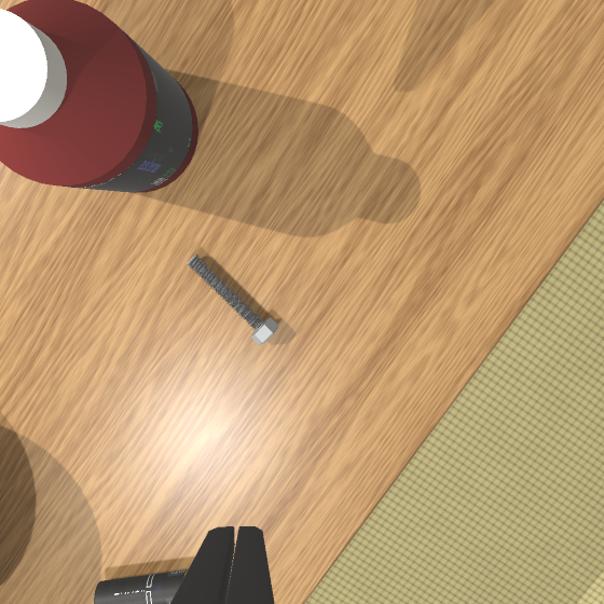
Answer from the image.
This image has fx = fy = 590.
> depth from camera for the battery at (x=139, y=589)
31.4 cm
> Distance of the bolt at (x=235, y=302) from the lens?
29.4 cm
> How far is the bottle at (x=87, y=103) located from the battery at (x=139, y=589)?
25.3 cm
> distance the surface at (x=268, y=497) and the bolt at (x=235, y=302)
11.1 cm
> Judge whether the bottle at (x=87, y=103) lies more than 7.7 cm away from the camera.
yes
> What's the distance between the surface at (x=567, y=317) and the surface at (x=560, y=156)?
84.8 cm
